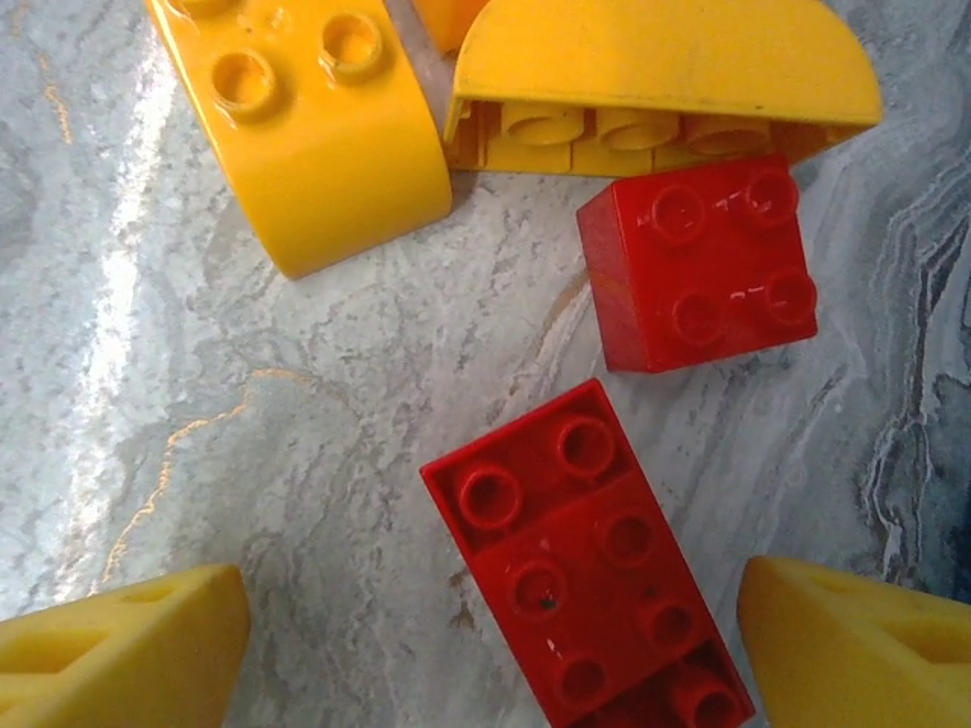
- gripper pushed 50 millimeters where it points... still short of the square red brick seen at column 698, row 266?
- Nope
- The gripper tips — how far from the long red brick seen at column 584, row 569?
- 1.5 centimeters
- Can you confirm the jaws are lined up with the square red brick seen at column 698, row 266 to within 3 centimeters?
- Nope
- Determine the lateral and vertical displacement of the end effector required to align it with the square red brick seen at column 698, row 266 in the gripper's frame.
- Right 3.3 centimeters; up 4.5 centimeters
